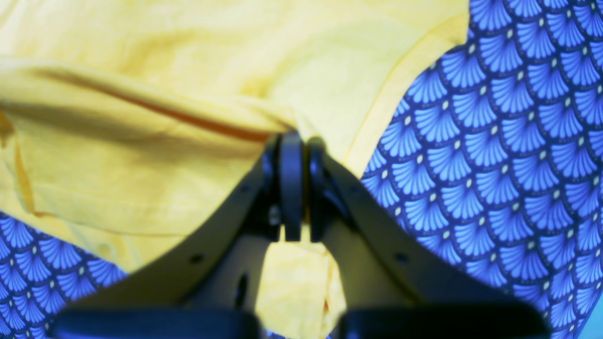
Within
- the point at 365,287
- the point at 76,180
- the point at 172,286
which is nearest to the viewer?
the point at 172,286

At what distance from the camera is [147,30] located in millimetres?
165

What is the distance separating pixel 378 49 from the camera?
16.8 cm

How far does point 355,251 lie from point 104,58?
198 millimetres

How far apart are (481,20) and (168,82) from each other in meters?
0.211

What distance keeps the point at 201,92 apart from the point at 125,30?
62 millimetres

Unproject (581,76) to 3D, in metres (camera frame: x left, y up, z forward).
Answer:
(-0.192, 0.064, 0.174)

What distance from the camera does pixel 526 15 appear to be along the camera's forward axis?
0.169m

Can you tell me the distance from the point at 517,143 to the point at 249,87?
0.189 meters

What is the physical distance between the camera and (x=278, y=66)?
16.9cm

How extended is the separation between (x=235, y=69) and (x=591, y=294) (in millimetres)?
308

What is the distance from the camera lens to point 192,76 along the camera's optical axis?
0.565 feet

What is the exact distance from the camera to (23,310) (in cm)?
18.1

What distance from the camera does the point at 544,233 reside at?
0.605 ft

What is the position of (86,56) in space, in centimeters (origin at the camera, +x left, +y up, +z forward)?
(14.2, 7.5, 16.8)

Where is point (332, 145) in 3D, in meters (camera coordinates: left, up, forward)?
(-0.021, 0.016, 0.174)

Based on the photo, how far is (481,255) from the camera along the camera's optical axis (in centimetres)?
18.7

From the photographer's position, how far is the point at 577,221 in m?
0.183

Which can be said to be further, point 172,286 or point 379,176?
point 379,176

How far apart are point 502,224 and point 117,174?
264 millimetres

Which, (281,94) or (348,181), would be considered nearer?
(348,181)

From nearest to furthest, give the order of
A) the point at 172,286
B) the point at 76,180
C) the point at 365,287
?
the point at 172,286
the point at 365,287
the point at 76,180

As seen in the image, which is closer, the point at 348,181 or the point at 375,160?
the point at 348,181
